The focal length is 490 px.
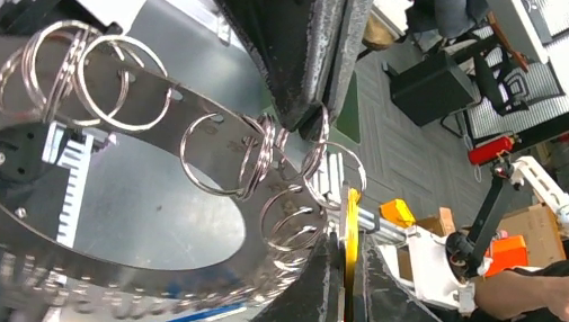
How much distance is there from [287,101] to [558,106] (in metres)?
4.449

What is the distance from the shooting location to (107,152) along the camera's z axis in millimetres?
587

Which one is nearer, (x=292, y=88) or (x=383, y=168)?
(x=292, y=88)

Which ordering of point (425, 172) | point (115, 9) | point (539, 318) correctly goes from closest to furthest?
point (115, 9), point (539, 318), point (425, 172)

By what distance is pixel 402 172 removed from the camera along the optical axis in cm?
300.4

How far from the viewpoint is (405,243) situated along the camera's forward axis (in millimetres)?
963

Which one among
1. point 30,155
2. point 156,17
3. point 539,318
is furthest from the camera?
point 539,318

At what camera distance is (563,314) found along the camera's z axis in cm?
80.0

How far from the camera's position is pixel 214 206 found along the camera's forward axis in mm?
668

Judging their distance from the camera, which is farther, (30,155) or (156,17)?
(156,17)

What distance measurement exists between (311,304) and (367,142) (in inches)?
109.21

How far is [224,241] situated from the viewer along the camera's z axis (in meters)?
0.655

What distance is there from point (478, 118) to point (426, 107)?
1142 millimetres

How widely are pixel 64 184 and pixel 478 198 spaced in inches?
150.66

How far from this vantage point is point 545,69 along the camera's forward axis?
12.529 ft

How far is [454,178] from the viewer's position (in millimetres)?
3643

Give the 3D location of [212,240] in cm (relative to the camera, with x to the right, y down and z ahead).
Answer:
(-9.0, 10.3, 64.1)

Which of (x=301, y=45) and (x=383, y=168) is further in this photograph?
(x=383, y=168)

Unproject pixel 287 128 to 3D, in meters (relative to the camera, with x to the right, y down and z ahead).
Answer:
(0.001, -0.009, 0.135)

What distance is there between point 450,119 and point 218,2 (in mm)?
4197

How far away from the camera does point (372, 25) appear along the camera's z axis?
1454mm

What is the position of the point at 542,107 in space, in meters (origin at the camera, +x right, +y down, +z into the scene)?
(2.232, -0.469, 3.963)

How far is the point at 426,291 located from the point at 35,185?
695 mm
